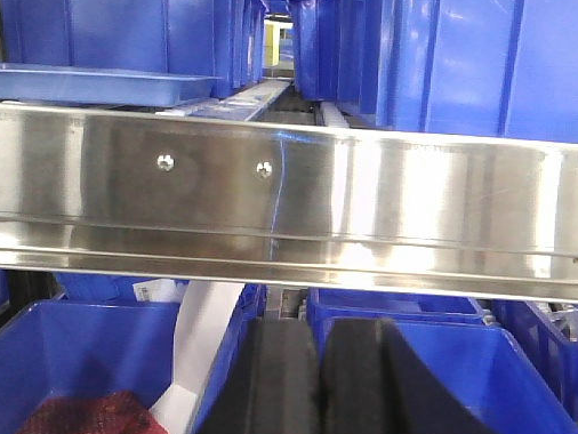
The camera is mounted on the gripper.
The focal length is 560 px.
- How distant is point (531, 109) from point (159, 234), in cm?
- Looks like 28.4 cm.
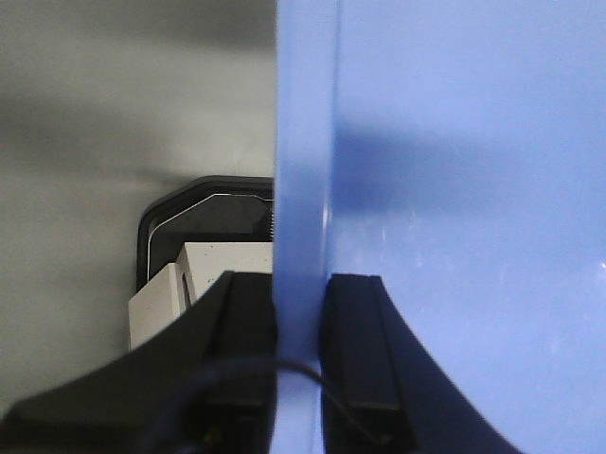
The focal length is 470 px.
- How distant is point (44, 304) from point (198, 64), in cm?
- Looks like 56.1 cm.
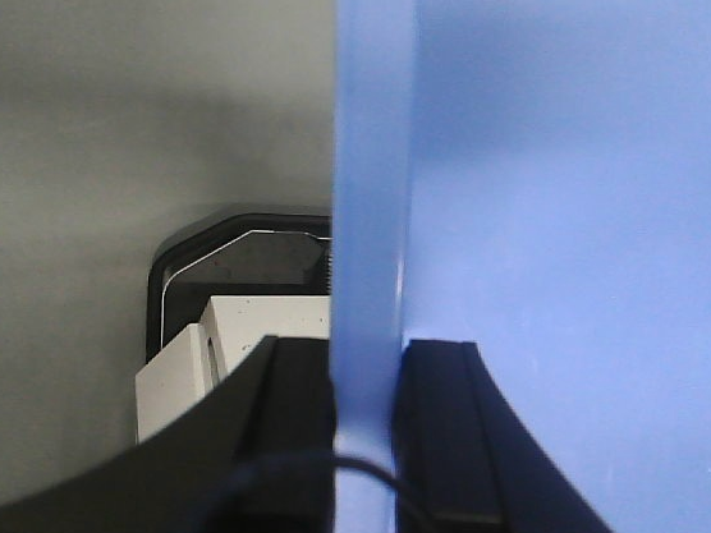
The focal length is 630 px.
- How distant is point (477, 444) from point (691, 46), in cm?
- Looks like 10.7 cm.
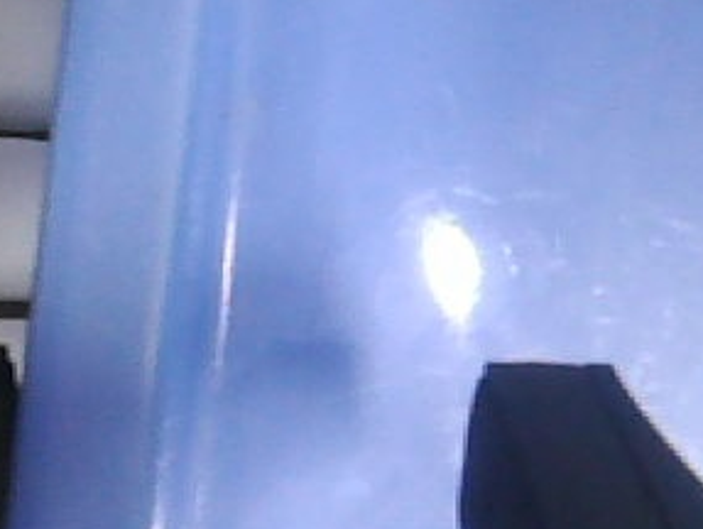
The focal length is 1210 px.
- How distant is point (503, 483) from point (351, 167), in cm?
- Looks like 9.6 cm.
